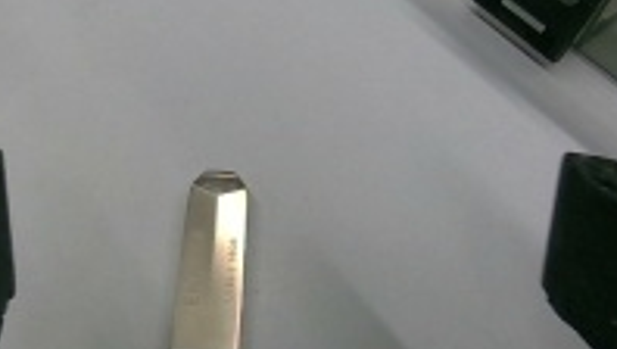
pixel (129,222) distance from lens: 5.3 inches
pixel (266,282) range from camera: 5.2 inches
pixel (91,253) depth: 5.1 inches
